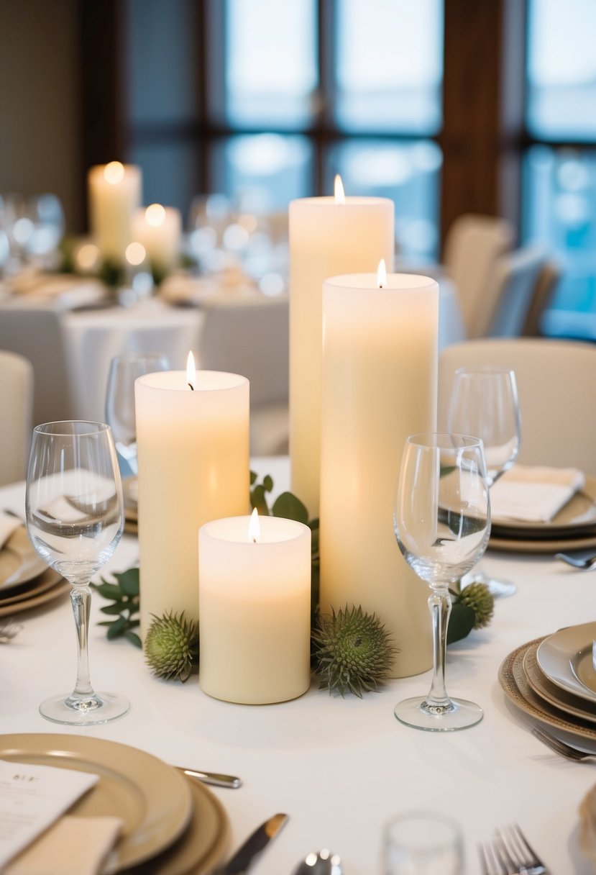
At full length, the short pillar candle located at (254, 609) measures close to 12 cm.
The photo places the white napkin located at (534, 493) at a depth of 157 cm.
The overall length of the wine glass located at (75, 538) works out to 20 cm.
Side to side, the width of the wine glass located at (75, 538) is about 6 cm.
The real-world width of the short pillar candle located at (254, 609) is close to 7 cm.
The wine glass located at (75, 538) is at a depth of 114 cm.
